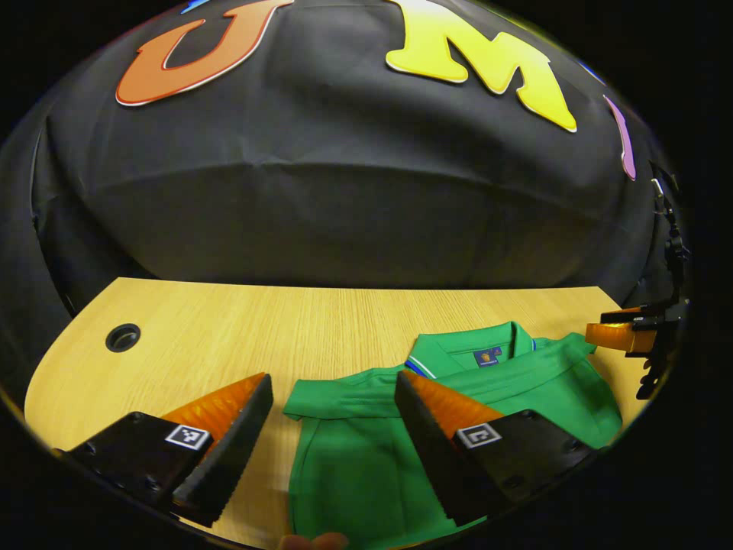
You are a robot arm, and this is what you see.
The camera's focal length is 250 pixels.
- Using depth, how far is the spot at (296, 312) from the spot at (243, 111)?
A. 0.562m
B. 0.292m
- B. 0.292m
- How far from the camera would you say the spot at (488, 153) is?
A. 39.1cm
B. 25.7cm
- B. 25.7cm
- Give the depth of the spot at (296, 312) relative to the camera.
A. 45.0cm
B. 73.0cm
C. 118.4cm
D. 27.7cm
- D. 27.7cm
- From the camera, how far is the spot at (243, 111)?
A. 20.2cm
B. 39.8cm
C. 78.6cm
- A. 20.2cm
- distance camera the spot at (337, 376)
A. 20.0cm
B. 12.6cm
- A. 20.0cm
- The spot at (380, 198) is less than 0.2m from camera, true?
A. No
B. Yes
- A. No
